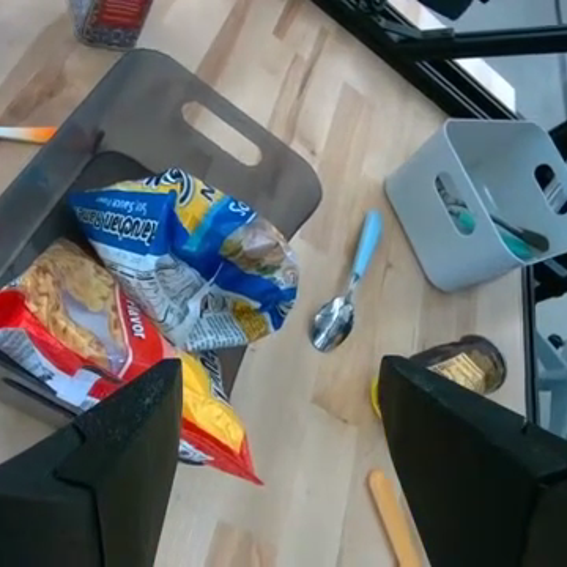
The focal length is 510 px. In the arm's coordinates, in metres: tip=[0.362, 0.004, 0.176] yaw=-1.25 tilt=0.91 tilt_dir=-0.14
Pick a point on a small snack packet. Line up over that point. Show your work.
Small snack packet: pixel (199, 260)
Spot straight below the gripper: (72, 465)
Error right in the picture ≈ 0.020 m
Error up in the picture ≈ 0.076 m
Picture right, in the arm's axes = (cos(yaw), sin(yaw)) = (cos(-1.25), sin(-1.25)) = (0.315, -0.949)
Picture up, in the arm's axes = (-sin(yaw), cos(yaw)) = (0.949, 0.315)
Move = error right · picture right + error up · picture up = 0.020 · (0.315, -0.949) + 0.076 · (0.949, 0.315) = (0.078, 0.005) m
Goal = tip + move = (0.362, 0.004) + (0.078, 0.005) = (0.440, 0.009) m
Length of the move = √(0.078² + 0.005²) = 0.078 m
Already lined up (within 0.02 m)? 0.078 ≥ 0.02, so no
